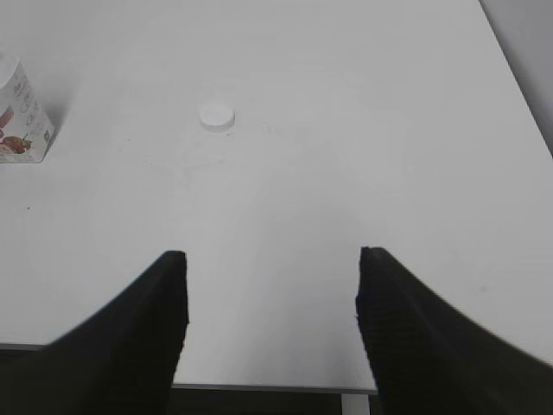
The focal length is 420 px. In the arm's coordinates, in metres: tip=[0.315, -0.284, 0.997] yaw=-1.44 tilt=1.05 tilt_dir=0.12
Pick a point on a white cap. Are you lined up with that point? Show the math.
White cap: pixel (216, 114)
Where the gripper would land if lowered vertically: (262, 411)
Gap right in the picture ≈ -0.054 m
Gap up in the picture ≈ 0.296 m
Picture right, in the arm's axes = (cos(yaw), sin(yaw)) = (cos(-1.44), sin(-1.44)) = (0.130, -0.991)
Picture up, in the arm's axes = (-sin(yaw), cos(yaw)) = (0.991, 0.130)
Move = gap right * picture right + gap up * picture up = -0.054 * (0.130, -0.991) + 0.296 * (0.991, 0.130) = (0.286, 0.092) m
New position = tip + move = (0.315, -0.284) + (0.286, 0.092) = (0.601, -0.192) m
Length of the move = sqrt(0.286^2 + 0.092^2) = 0.300 m
Lined up (within 0.02 m)? 0.300 >= 0.02, so no
